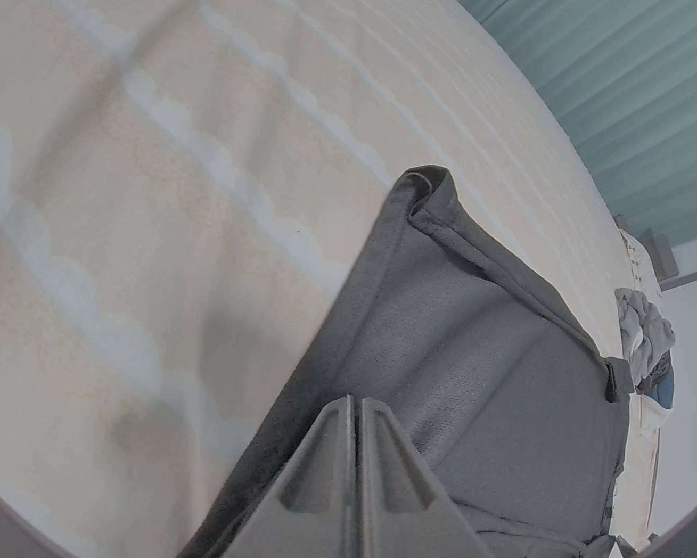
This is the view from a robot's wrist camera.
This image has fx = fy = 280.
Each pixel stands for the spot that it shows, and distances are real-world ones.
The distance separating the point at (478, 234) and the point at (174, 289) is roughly 17.1 centimetres.
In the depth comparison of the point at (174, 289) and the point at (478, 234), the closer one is the point at (174, 289).
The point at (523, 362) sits 17.8 centimetres from the camera.
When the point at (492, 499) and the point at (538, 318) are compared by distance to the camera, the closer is the point at (492, 499).
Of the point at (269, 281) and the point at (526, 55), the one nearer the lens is the point at (269, 281).
